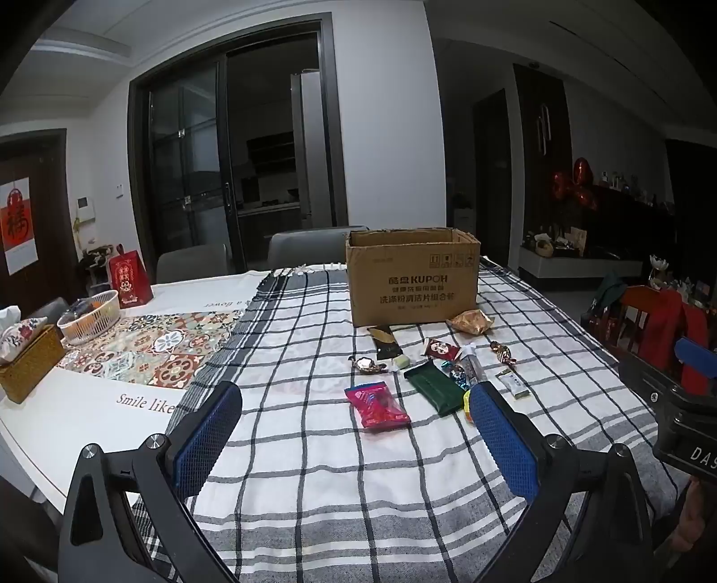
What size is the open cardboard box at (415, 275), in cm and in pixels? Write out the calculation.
Physical span ≈ 23.1 cm
Endpoints: (347, 279), (478, 272)
Span in pixels = sqrt((478 - 347)^2 + (279 - 272)^2) = 131 px
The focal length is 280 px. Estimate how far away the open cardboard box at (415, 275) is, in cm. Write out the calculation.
Depth = focal length * physical span / span in pixels = 280 * 23.1 / 131 = 49.4 cm
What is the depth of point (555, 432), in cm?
23.8
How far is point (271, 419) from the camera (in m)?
0.314
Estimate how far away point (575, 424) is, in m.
0.238
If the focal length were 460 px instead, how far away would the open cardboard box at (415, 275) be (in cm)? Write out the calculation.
Depth = focal length * physical span / span in pixels = 460 * 23.1 / 131 = 81.1 cm
